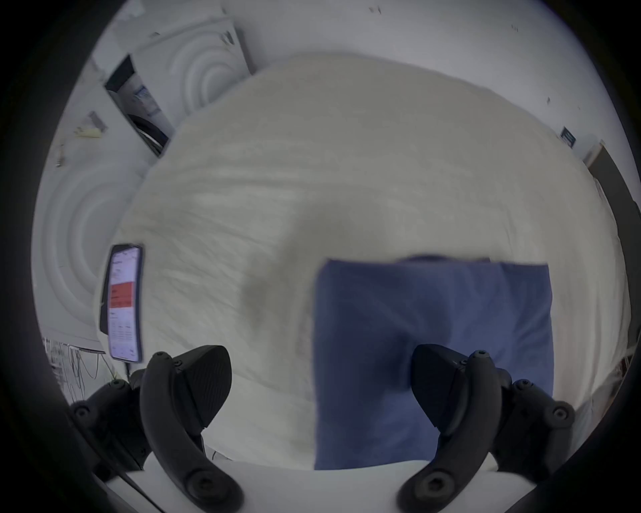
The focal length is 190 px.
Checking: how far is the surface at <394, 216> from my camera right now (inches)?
Maybe 7 inches.
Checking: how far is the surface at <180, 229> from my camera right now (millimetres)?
Roughly 189 millimetres from the viewpoint.
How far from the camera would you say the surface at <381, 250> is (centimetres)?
Roughly 16 centimetres from the viewpoint.
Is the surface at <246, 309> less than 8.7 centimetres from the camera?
No.
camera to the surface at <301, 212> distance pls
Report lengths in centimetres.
About 18 centimetres.
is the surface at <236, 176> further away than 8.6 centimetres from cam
Yes.
